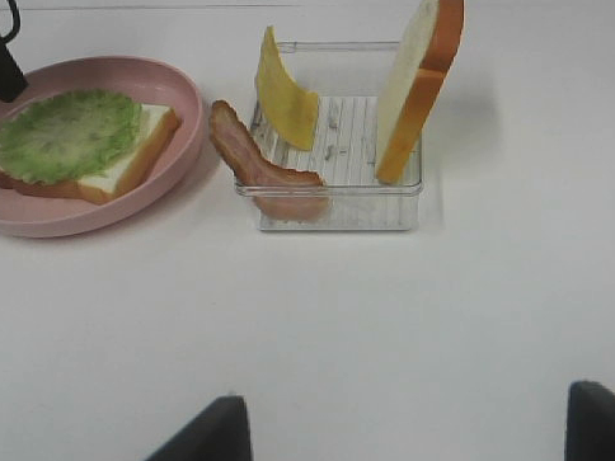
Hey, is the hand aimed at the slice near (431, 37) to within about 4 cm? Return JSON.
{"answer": false}
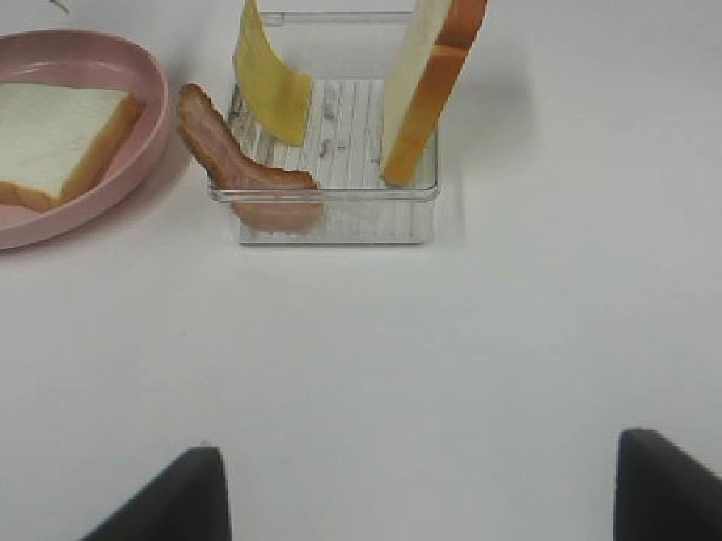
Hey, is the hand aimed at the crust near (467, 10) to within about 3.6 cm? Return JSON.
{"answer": false}
